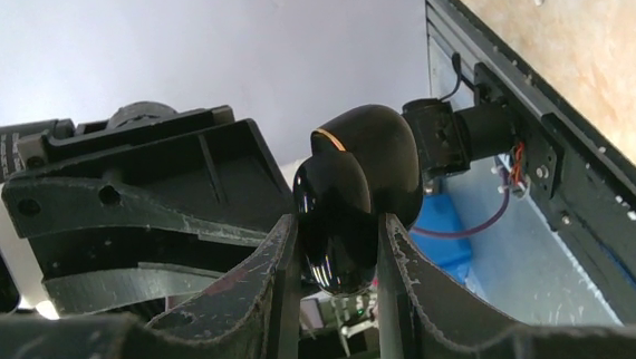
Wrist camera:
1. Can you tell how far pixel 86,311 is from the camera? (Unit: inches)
The depth is 8.5in.
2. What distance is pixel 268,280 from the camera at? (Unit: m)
About 0.092m.
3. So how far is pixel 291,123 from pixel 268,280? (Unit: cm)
Around 79.7cm, point to point.
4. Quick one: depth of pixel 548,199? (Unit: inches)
Close to 19.7in.
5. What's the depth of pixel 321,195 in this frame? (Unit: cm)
12.8cm from the camera.
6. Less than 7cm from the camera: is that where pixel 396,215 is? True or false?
False
